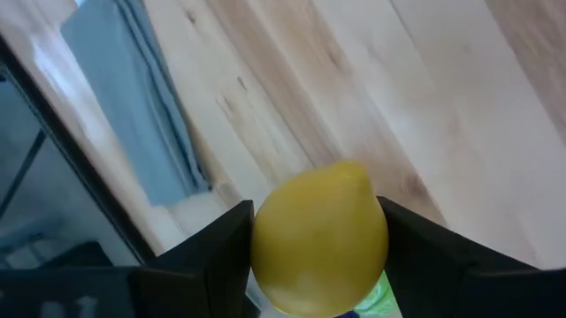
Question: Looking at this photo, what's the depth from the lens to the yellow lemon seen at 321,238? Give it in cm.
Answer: 7.8

